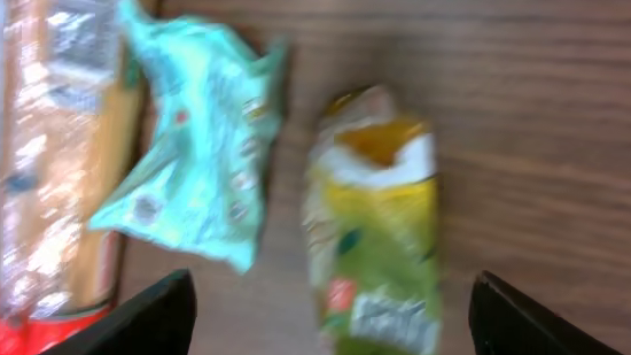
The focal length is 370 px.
Report fingertip-to-green packet @ 187,203 range. Use centimeters. Approx. 10.6 cm
